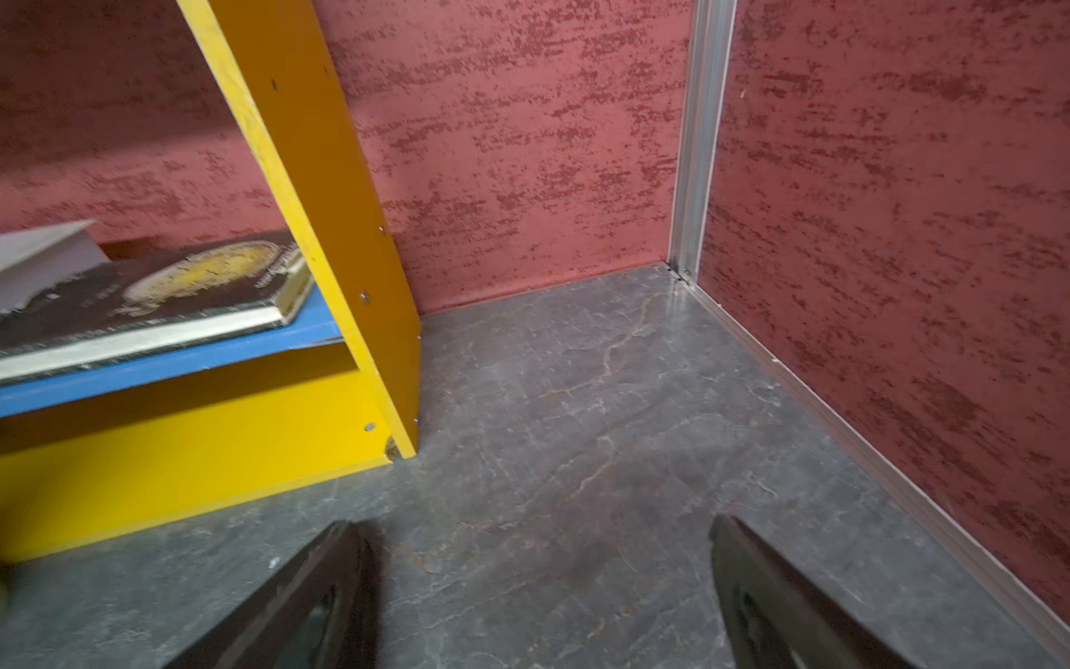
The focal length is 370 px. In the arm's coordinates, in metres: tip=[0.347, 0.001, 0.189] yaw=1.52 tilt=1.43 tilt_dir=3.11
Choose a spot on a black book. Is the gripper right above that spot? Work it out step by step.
Black book: pixel (173, 300)
Where the gripper would land: below the picture
Offset right in the picture ≈ -0.251 m
Offset up in the picture ≈ 0.171 m
Picture right, in the arm's axes = (cos(yaw), sin(yaw)) = (cos(1.52), sin(1.52)) = (0.051, 0.999)
Picture up, in the arm's axes = (-sin(yaw), cos(yaw)) = (-0.999, 0.051)
Move = offset right × picture right + offset up × picture up = -0.251 × (0.051, 0.999) + 0.171 × (-0.999, 0.051) = (-0.184, -0.242) m
New position = tip + move = (0.347, 0.001) + (-0.184, -0.242) = (0.163, -0.241) m
Distance to move = √((-0.184)² + (-0.242)²) = 0.304 m
Lined up (within 0.02 m)? 0.304 ≥ 0.02, so no
